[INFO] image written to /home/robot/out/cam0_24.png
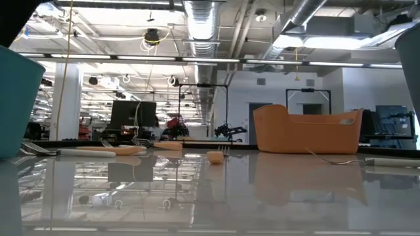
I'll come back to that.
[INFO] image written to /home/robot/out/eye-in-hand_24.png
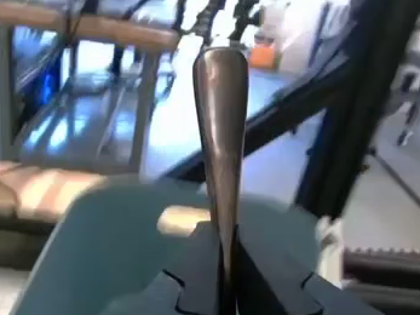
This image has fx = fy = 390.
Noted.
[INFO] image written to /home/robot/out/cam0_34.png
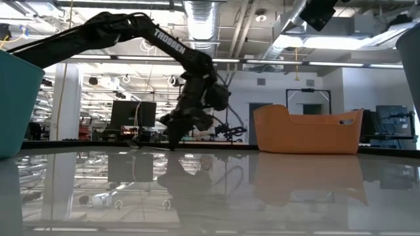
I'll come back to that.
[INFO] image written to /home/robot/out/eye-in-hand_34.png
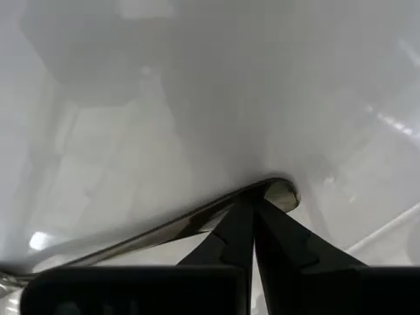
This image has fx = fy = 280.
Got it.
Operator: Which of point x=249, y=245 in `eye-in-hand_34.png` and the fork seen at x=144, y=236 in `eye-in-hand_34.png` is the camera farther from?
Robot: fork seen at x=144, y=236 in `eye-in-hand_34.png`
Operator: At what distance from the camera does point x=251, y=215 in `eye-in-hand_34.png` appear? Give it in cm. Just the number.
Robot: 9
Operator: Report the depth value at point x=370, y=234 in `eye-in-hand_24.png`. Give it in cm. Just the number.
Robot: 189
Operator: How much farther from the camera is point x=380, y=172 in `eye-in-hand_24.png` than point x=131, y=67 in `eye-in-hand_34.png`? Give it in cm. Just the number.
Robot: 245
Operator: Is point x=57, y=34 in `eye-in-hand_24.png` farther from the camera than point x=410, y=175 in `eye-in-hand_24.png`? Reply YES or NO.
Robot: NO.
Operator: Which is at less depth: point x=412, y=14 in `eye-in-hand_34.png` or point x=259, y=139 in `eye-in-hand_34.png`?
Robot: point x=412, y=14 in `eye-in-hand_34.png`
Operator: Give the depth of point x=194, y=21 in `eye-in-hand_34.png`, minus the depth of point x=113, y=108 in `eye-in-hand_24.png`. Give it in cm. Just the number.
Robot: -233
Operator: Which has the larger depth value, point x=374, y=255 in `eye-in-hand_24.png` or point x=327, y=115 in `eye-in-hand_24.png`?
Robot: point x=374, y=255 in `eye-in-hand_24.png`
